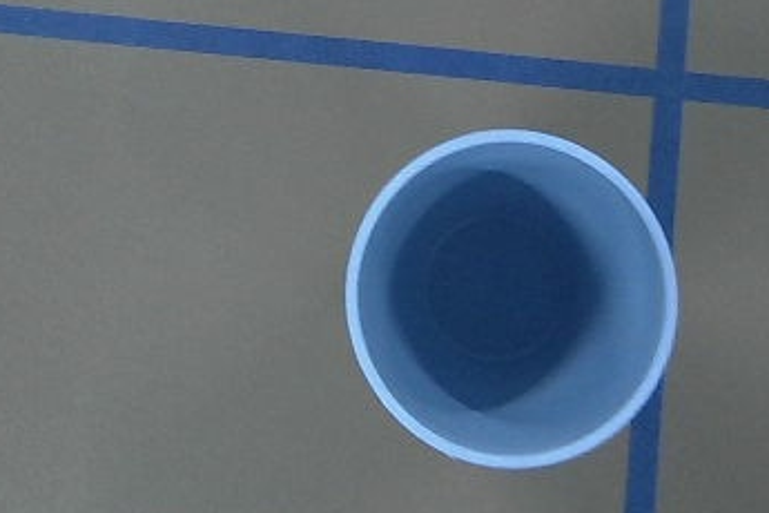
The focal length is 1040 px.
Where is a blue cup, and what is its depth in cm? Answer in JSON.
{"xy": [511, 282], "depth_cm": 35.0}
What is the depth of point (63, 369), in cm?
35.3
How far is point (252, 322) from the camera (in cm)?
35.3
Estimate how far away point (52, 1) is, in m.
0.366
